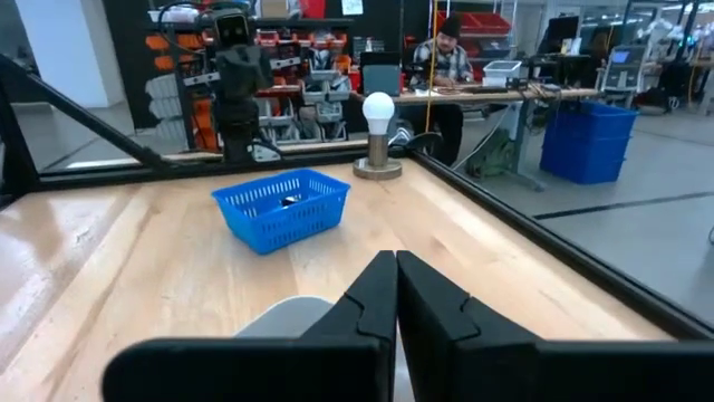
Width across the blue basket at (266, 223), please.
15.6 centimeters

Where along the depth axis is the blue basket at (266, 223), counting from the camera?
41.6 centimeters

